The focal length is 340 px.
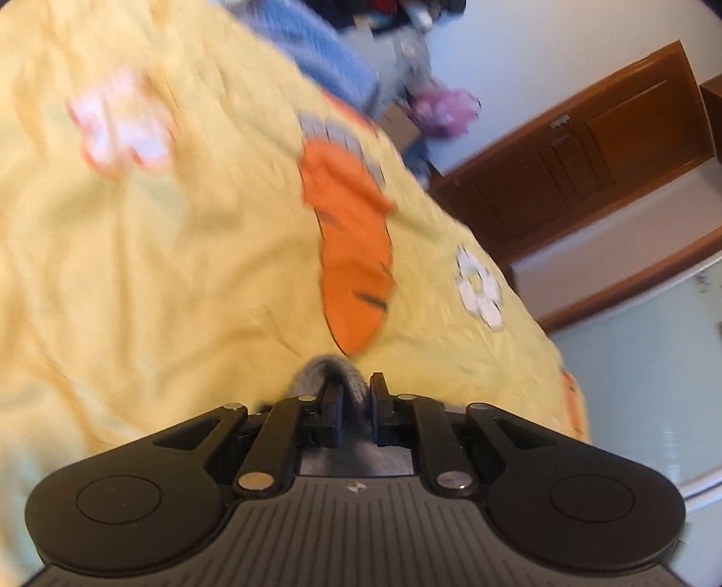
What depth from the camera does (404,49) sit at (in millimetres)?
1091

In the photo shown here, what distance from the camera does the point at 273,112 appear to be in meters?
0.204

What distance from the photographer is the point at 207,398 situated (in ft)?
0.393

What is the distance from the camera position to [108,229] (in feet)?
0.343

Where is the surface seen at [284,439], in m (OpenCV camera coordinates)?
(-0.018, 0.034, 0.077)

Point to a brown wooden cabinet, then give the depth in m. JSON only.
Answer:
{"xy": [586, 158], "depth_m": 1.615}

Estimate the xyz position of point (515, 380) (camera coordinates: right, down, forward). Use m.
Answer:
(0.177, 0.088, 0.340)

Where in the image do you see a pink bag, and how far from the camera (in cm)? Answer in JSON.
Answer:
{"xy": [444, 111], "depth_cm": 140.9}

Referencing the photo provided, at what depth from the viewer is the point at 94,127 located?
10.2cm

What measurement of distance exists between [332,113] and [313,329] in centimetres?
21.2

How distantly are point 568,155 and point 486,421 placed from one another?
221.2cm

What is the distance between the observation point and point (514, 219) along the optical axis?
6.769 ft

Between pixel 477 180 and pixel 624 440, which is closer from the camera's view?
pixel 624 440

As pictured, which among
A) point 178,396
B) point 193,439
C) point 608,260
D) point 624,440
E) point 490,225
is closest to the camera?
point 193,439

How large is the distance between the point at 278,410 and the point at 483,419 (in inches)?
2.31

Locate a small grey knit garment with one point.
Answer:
(316, 370)

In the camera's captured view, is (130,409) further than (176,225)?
No

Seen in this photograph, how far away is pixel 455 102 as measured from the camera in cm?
138.0

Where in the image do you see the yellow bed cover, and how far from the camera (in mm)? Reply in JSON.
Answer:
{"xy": [180, 271], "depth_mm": 126}

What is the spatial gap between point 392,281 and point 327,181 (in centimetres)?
8.2

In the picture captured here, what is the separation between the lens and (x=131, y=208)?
0.114m
